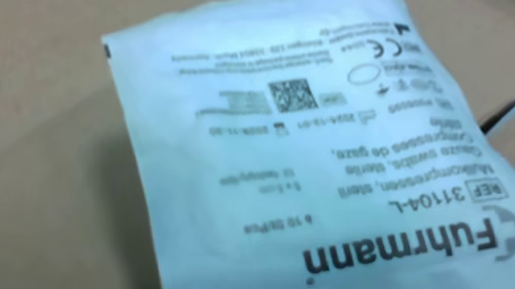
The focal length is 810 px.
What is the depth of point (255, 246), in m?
0.14
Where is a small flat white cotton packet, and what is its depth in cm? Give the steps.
Pixel: (329, 182)
Opposite edges: (148, 213), (485, 139)
Size in pixels = sqrt((485 - 148)**2 + (213 - 139)**2) = 345 px
Real size ~ 6.7 cm
Distance from the camera = focal length * real size / size in pixels = 810 * 6.7 / 345 = 15.7 cm
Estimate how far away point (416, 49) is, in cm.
17.2
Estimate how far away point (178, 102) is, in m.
0.15
